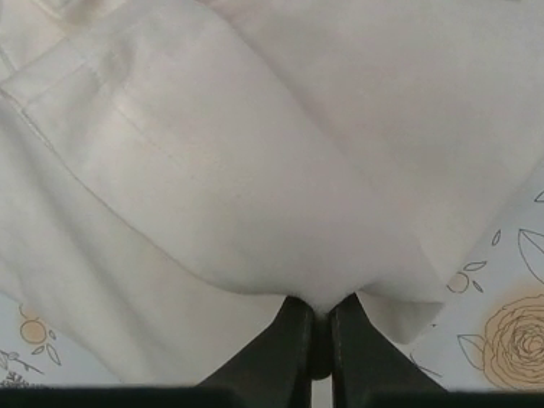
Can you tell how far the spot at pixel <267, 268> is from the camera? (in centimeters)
13.6 cm
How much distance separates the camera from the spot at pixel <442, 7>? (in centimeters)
18.6 cm
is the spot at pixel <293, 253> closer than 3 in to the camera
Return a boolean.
false
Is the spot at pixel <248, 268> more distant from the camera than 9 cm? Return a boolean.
true
